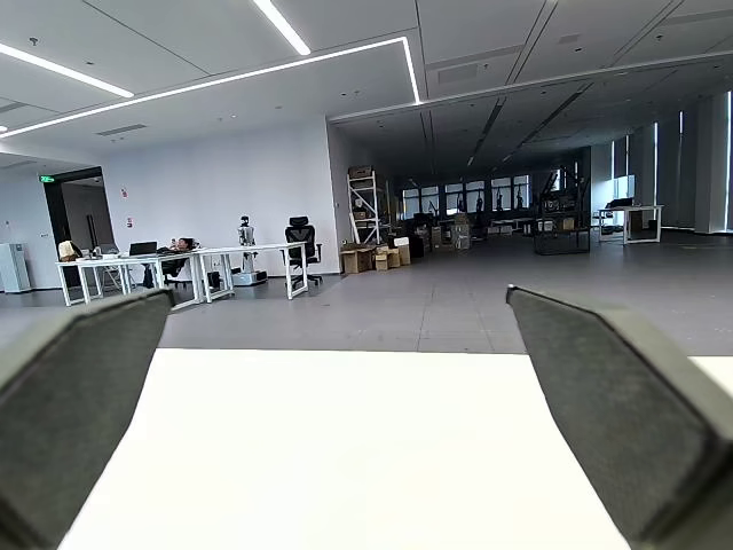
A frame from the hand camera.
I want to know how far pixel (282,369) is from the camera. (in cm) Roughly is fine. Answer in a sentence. From where the picture was taken, pixel (282,369) is about 49cm away.
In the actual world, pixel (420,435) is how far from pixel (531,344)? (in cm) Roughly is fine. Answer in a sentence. Measured in 3D, the distance from pixel (420,435) to pixel (531,344) is 26cm.
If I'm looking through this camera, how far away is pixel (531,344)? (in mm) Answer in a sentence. Pixel (531,344) lies at roughly 87mm from the camera.
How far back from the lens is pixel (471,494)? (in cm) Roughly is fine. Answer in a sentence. Measured from the camera, pixel (471,494) is 25cm away.
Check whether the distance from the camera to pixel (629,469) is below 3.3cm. No
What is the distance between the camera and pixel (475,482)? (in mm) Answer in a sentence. The camera sees pixel (475,482) at a depth of 255mm.
